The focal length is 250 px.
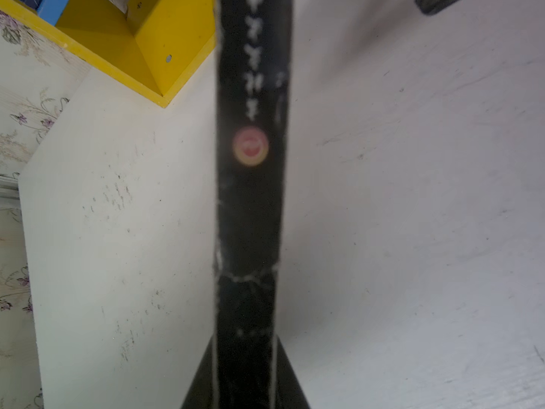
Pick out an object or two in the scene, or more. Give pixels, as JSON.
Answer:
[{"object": "black book", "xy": [250, 176]}]

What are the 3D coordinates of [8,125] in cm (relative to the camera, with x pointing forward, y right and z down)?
(43.7, -51.6, -14.4)

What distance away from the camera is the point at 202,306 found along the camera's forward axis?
25.3cm

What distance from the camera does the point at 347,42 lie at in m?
0.226

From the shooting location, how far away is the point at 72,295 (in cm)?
35.4

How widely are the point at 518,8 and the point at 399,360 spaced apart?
0.750 ft

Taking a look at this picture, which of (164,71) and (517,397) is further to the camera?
(164,71)

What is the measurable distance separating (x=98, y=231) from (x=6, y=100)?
0.321m

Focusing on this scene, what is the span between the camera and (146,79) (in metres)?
0.293

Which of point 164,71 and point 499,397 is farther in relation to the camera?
point 164,71

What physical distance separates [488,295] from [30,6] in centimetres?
37.9

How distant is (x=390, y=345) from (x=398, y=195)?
97 mm

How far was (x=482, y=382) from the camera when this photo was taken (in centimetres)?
16.4

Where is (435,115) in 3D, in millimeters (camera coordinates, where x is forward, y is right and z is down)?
(192, 114, -59)

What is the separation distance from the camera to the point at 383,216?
19.6cm

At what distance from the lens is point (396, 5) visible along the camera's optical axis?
0.699 feet

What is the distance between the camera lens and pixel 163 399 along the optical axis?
259 millimetres

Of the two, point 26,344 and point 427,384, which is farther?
point 26,344
